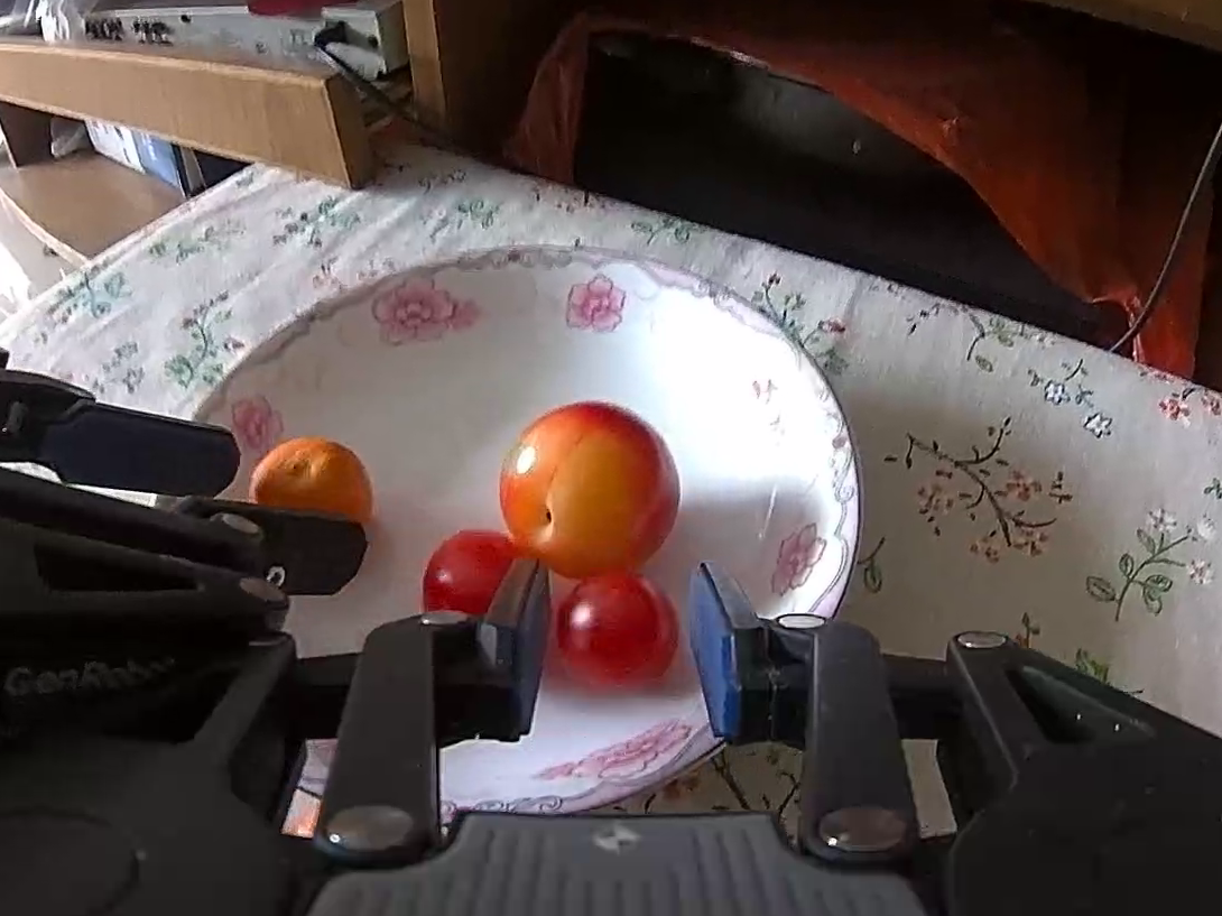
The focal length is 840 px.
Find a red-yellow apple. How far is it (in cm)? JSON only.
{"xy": [589, 489], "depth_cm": 19.1}
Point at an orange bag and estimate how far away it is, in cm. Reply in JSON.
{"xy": [1001, 113], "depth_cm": 32.0}
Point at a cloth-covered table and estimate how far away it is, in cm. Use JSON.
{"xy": [1113, 506], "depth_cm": 21.8}
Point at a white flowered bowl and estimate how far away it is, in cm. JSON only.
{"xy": [441, 382], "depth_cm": 26.1}
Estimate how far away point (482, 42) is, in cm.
38.1
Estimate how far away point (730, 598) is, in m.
0.119
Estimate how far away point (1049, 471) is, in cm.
23.1
